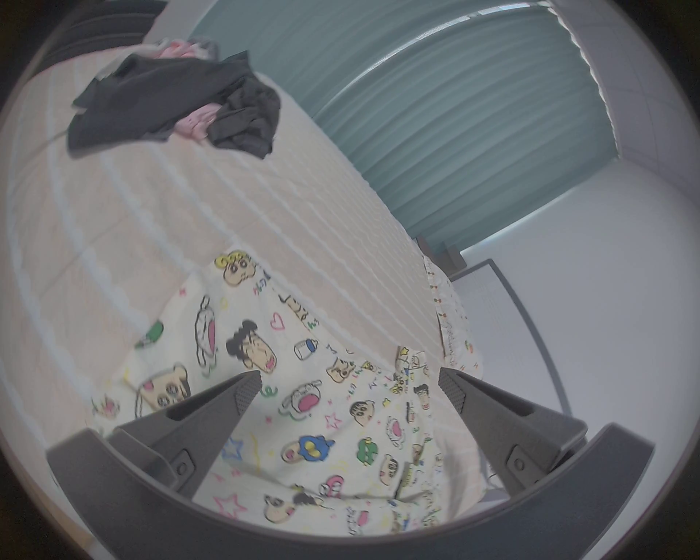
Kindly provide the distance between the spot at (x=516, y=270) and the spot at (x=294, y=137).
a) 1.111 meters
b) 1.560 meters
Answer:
b) 1.560 meters
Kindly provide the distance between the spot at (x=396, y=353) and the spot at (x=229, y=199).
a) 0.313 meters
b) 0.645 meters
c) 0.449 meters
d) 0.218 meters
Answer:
c) 0.449 meters
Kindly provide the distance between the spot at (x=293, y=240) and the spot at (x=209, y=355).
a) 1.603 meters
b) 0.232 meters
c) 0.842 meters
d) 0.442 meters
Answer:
b) 0.232 meters
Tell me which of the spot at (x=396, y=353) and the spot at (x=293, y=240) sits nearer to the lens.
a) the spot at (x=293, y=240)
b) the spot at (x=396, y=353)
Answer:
a) the spot at (x=293, y=240)
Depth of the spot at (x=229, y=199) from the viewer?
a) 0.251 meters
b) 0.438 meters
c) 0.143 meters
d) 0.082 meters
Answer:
a) 0.251 meters
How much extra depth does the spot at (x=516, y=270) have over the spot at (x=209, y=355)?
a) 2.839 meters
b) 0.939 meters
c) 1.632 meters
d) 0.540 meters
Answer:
b) 0.939 meters
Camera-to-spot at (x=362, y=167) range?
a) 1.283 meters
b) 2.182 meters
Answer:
a) 1.283 meters
